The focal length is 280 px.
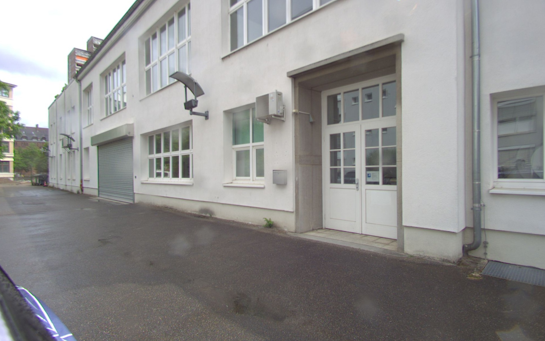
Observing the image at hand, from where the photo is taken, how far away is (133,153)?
13455mm

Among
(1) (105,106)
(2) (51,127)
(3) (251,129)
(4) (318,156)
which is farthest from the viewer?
(2) (51,127)

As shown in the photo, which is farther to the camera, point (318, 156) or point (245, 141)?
point (245, 141)

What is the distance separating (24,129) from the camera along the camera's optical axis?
4023cm

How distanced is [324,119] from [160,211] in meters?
7.01

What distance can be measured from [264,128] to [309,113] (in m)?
1.44

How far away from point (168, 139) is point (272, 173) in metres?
8.71

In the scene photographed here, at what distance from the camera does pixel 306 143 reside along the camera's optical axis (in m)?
6.44

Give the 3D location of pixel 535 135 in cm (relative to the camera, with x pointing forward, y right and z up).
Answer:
(713, 652, 85)

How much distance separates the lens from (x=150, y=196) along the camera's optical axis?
40.0 ft

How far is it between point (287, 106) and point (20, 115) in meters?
50.5

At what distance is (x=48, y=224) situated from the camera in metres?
8.04

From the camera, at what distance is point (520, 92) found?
4412 mm

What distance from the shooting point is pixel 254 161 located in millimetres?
7816

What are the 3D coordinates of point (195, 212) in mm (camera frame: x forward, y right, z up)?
(9475, -2586, -1379)

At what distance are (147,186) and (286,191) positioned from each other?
26.6 feet

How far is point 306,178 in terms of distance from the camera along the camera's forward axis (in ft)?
21.1

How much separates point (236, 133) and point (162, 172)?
16.1 ft

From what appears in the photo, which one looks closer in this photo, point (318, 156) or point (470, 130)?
point (470, 130)

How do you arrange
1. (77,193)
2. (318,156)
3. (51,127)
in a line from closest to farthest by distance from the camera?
(318,156) → (77,193) → (51,127)

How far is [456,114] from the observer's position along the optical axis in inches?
165

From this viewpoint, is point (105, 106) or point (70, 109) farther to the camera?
point (70, 109)

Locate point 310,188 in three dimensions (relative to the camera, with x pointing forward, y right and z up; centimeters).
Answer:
(653, 88, -39)
